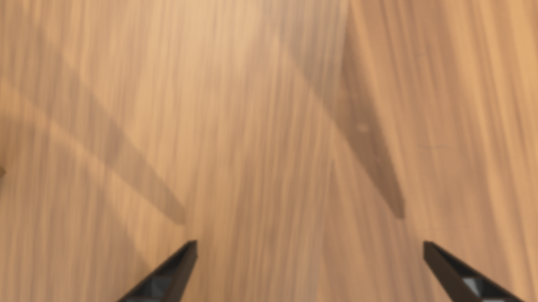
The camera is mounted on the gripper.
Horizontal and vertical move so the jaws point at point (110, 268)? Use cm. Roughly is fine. left 7, then down 1
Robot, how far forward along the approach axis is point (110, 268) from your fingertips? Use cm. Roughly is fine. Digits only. 1
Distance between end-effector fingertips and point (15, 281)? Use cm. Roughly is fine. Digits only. 10
